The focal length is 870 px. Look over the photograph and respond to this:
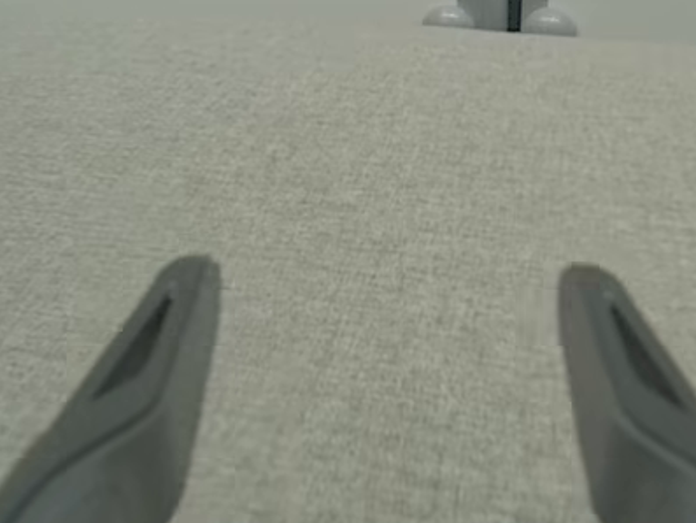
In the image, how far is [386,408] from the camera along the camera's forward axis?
160 mm

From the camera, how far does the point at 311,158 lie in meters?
0.230

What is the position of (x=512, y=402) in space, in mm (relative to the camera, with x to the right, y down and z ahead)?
(31, 26, 158)

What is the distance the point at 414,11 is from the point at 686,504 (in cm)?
56.2

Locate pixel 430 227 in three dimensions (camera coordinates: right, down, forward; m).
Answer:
(0.020, -0.008, 0.201)

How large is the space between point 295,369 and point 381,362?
1.7 cm

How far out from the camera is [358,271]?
0.190 m

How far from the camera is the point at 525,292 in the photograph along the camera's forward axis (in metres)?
0.181

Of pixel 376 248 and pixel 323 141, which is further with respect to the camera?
pixel 323 141

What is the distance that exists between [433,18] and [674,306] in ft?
1.501

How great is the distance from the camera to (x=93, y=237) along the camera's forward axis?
8.20 inches

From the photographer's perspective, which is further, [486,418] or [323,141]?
[323,141]

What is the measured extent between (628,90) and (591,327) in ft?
0.594

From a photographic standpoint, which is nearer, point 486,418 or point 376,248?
point 486,418

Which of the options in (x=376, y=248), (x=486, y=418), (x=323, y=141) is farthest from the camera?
(x=323, y=141)

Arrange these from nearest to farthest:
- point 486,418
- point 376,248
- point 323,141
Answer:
point 486,418 → point 376,248 → point 323,141

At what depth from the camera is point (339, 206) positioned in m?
0.211

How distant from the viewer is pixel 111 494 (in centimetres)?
7.7

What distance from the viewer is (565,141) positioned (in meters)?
0.230

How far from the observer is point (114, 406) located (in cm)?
8.3

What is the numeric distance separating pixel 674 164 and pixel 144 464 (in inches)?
6.93

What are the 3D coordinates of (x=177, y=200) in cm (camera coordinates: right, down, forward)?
(-4.2, -1.6, 21.8)

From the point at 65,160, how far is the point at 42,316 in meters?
0.065
